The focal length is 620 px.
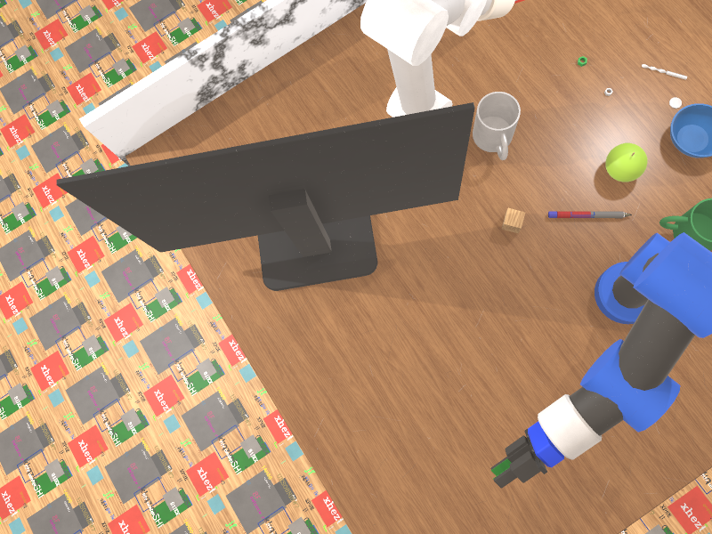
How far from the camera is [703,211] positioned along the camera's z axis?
1119mm

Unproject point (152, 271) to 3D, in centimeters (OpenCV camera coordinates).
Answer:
(-68.6, 1.7, 210.2)

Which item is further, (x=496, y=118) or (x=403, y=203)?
(x=496, y=118)

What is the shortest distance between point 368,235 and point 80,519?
143.1 centimetres

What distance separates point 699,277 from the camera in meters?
0.665

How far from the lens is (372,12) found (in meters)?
0.745

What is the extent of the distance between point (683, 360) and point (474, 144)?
539mm

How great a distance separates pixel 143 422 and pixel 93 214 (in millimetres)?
745

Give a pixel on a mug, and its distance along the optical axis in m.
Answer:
[699, 223], 1.128 m

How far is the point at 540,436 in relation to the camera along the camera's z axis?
84.0cm

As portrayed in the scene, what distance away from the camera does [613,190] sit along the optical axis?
3.814 feet

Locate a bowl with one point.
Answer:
(693,130)

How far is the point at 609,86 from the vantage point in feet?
3.977

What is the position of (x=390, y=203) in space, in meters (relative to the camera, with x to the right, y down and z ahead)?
(0.057, -0.107, 1.043)

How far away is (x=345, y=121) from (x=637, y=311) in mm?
650

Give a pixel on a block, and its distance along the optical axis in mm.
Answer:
(513, 220), 1134 mm

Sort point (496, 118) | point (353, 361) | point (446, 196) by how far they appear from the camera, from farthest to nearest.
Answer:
point (496, 118)
point (353, 361)
point (446, 196)

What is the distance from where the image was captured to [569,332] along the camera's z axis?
1.109 m

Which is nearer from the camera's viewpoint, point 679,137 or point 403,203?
point 403,203

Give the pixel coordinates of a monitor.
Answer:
[294,192]

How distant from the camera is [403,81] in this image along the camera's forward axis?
0.873 m
